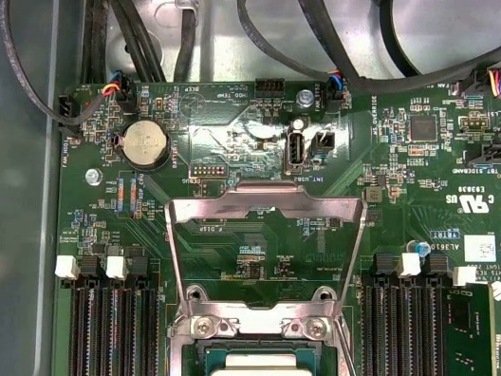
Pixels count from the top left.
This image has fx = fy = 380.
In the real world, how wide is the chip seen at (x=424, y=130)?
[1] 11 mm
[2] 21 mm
1
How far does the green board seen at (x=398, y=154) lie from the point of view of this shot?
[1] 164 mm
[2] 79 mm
1
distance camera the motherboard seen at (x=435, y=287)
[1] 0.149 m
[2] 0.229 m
1
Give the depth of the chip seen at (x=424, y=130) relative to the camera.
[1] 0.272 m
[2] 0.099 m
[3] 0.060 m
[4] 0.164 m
4
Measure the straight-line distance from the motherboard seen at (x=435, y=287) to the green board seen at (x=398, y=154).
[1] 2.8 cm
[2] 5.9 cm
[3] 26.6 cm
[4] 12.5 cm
2
